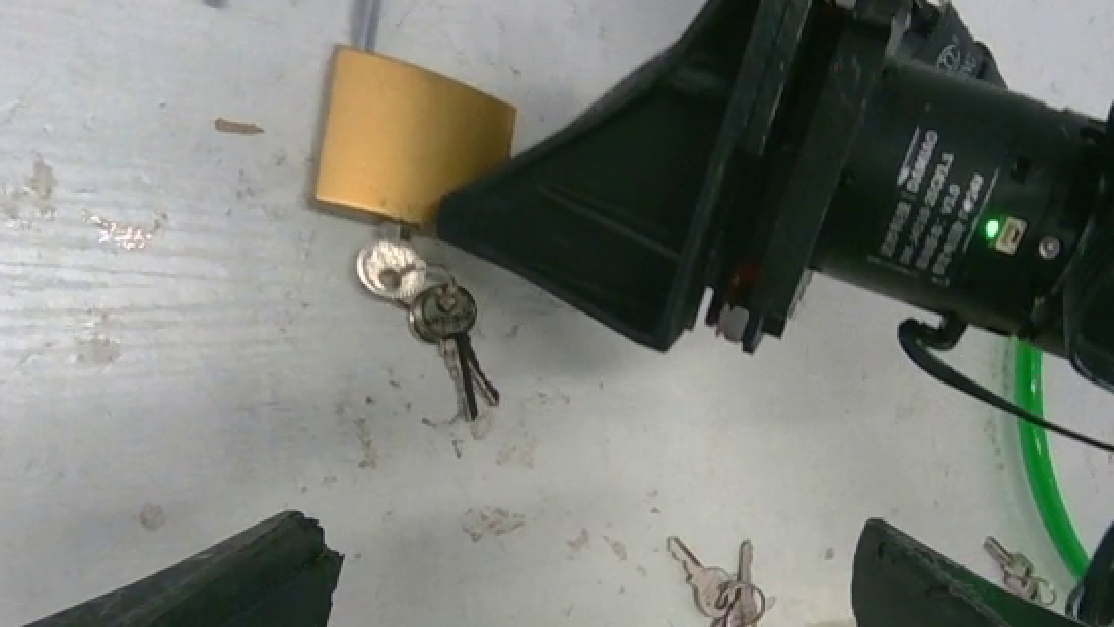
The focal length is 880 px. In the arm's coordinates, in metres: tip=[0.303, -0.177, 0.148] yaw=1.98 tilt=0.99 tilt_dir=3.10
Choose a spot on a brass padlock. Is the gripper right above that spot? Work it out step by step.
Brass padlock: pixel (419, 132)
Where the gripper would land: (349, 476)
Gap right in the picture ≈ 0.015 m
Gap up in the picture ≈ 0.100 m
Picture right, in the arm's axes = (cos(yaw), sin(yaw)) = (cos(1.98), sin(1.98)) = (-0.398, 0.917)
Picture up, in the arm's axes = (-sin(yaw), cos(yaw)) = (-0.917, -0.398)
Move = gap right × picture right + gap up × picture up = 0.015 × (-0.398, 0.917) + 0.100 × (-0.917, -0.398) = (-0.098, -0.026) m
Goal = tip + move = (0.303, -0.177) + (-0.098, -0.026) = (0.205, -0.203) m
Length of the move = √((-0.098)² + (-0.026)²) = 0.101 m
Lined up (within 0.02 m)? 0.101 ≥ 0.02, so no
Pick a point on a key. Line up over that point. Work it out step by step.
Key: pixel (443, 309)
Where the gripper would land: (349, 476)
Gap right in the picture ≈ 0.029 m
Gap up in the picture ≈ 0.052 m
Picture right, in the arm's axes = (cos(yaw), sin(yaw)) = (cos(1.98), sin(1.98)) = (-0.398, 0.917)
Picture up, in the arm's axes = (-sin(yaw), cos(yaw)) = (-0.917, -0.398)
Move = gap right × picture right + gap up × picture up = 0.029 × (-0.398, 0.917) + 0.052 × (-0.917, -0.398) = (-0.059, 0.006) m
Goal = tip + move = (0.303, -0.177) + (-0.059, 0.006) = (0.244, -0.171) m
Length of the move = √((-0.059)² + 0.006²) = 0.059 m
Lined up already (within 0.02 m)? 0.059 ≥ 0.02, so no
